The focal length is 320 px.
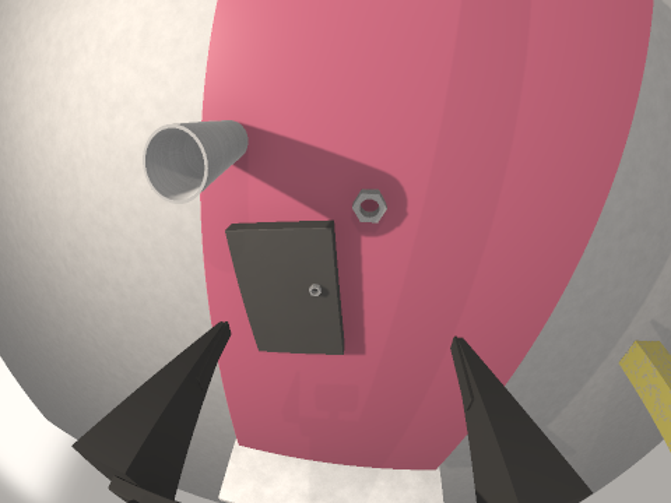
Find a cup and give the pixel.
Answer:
(185, 161)

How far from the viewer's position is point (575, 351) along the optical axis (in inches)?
49.06

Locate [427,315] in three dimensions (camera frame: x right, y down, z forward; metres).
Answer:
(0.123, 0.086, 0.410)

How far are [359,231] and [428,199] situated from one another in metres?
0.086

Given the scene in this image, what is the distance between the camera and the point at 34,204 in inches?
46.90

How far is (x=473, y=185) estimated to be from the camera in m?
0.320

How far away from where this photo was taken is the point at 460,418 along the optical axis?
527mm

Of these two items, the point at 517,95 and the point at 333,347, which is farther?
the point at 333,347

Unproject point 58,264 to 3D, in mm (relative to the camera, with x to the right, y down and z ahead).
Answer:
(-1628, 75, 1362)

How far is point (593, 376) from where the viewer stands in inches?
52.63

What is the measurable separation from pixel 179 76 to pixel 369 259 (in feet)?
3.149

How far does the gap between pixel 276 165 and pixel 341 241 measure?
0.377ft

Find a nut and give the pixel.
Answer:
(366,214)

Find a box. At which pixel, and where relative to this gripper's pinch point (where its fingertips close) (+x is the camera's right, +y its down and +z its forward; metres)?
(285, 284), offset (-0.061, 0.000, 0.241)

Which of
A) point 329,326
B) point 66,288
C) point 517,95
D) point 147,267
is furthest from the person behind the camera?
point 66,288

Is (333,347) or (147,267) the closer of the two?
(333,347)

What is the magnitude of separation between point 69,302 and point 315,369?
1944 millimetres

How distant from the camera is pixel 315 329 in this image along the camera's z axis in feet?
1.351

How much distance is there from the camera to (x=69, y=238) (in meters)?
1.255

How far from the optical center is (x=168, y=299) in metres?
1.334
